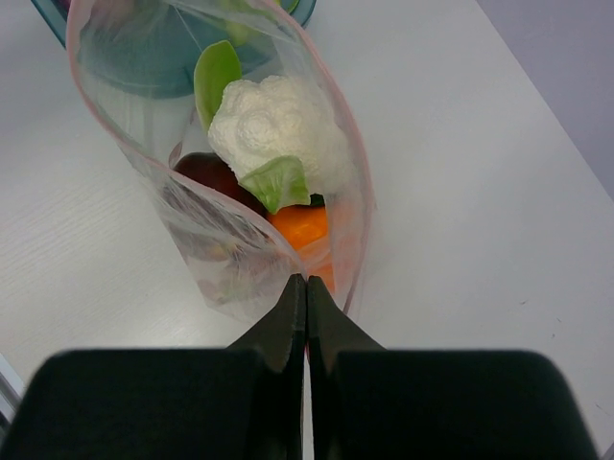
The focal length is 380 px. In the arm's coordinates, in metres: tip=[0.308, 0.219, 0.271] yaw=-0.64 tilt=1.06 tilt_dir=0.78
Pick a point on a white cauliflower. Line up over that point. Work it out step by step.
White cauliflower: pixel (267, 120)
Where the gripper would land: (248, 294)
Gap right in the image ≈ -0.009 m (measured in the arm's xy plane; from this camera angle, the point appears right of the landing spot)
Gap up in the image ≈ 0.097 m
Image right, in the arm's axes = (cos(yaw), sin(yaw)) = (cos(-0.64), sin(-0.64)) = (0.802, -0.597)
Image up, in the arm's axes = (-sin(yaw), cos(yaw)) = (0.597, 0.802)
Move = gap right × image right + gap up × image up = -0.009 × (0.802, -0.597) + 0.097 × (0.597, 0.802) = (0.051, 0.083) m
Goal = tip + move = (0.308, 0.219) + (0.051, 0.083) = (0.359, 0.302) m
Distance to move = √(0.051² + 0.083²) = 0.097 m
Lined up to begin with (within 0.02 m)? 0.097 ≥ 0.02, so no
